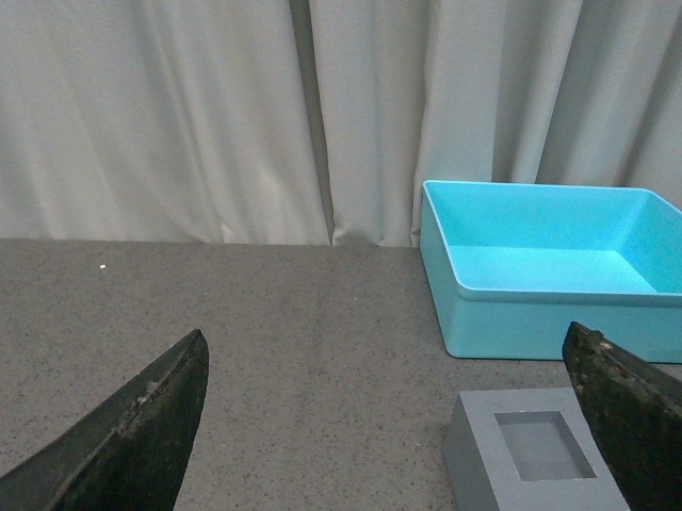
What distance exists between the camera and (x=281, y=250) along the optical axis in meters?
0.623

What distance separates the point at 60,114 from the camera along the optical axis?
532mm

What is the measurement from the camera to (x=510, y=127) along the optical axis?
1.822 ft

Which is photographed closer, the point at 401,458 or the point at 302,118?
the point at 401,458

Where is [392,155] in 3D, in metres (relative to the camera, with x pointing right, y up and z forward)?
(0.071, 0.143, 0.576)

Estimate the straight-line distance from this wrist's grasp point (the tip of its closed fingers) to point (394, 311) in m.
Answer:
0.419

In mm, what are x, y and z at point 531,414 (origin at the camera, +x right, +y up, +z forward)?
(137, -110, 303)

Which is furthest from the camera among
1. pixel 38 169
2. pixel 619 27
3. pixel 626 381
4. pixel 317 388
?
pixel 38 169

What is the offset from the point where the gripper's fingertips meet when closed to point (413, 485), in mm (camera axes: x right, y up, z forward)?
(50, -157, 235)

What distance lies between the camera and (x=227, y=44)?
1.616ft

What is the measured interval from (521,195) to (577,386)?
552 mm

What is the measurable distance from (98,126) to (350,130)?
31.7 cm

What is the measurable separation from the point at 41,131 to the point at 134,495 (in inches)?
24.68

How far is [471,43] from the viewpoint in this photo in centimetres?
47.3

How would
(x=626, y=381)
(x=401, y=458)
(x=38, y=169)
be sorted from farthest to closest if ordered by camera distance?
(x=38, y=169)
(x=401, y=458)
(x=626, y=381)

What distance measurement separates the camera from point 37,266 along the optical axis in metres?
0.572

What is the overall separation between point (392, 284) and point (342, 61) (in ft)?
0.910

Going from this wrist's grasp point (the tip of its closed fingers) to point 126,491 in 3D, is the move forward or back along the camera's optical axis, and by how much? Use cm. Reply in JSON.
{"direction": "back", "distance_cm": 3.4}

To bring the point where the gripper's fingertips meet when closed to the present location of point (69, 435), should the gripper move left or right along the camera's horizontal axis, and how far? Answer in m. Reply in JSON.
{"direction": "left", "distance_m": 0.051}

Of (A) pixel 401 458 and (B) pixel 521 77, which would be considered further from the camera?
(B) pixel 521 77

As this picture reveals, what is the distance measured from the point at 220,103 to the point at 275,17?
126mm

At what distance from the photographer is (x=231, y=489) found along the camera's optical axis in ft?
1.084

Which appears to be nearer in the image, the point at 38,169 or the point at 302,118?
the point at 302,118

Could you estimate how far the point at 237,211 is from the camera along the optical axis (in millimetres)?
613

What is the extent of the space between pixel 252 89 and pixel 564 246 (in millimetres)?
499

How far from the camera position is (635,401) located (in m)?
0.078

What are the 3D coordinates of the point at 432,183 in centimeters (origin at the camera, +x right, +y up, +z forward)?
(12.5, 10.7, 58.1)
